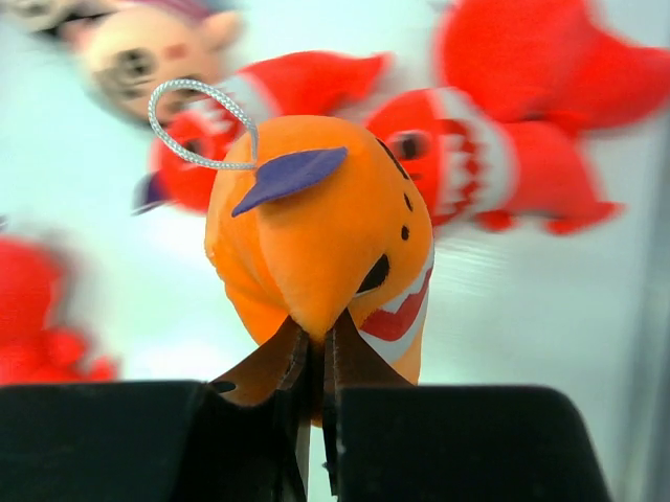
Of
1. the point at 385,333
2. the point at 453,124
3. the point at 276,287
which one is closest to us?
the point at 276,287

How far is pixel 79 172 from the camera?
48.2cm

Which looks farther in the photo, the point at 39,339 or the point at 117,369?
the point at 117,369

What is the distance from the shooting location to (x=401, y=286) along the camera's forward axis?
0.15m

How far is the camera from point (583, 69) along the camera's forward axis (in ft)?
0.95

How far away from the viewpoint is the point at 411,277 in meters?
0.15

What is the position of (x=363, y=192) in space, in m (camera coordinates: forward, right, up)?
(0.127, 0.008, 0.019)

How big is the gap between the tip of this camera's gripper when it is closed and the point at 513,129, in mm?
225

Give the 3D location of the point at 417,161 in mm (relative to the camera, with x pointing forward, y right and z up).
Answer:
(287, 56, 64)

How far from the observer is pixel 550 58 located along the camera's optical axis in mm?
287

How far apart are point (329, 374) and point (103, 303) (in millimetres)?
459

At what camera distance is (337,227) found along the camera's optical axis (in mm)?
120

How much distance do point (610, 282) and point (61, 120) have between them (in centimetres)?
61.3

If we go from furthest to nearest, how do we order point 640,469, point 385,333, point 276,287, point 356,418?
1. point 640,469
2. point 385,333
3. point 276,287
4. point 356,418

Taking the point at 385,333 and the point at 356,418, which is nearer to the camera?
the point at 356,418

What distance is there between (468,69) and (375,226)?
24.1 cm

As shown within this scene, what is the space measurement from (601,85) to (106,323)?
0.52 meters

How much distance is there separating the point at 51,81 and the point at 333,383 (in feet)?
1.97

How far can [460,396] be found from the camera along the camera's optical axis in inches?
1.30

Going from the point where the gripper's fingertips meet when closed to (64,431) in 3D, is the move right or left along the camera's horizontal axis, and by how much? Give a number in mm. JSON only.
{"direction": "left", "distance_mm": 16}

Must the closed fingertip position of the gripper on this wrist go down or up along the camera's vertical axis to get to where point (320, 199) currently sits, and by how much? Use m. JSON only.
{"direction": "up", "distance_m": 0.035}

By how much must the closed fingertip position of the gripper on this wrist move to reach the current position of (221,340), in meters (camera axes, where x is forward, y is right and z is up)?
(0.273, -0.113, -0.069)

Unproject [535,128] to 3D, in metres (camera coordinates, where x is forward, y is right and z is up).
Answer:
(0.299, 0.144, 0.092)

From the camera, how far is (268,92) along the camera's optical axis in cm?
33.5

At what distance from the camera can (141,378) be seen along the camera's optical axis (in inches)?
17.27

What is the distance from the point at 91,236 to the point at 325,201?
1.465 ft

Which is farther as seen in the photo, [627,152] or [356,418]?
[627,152]
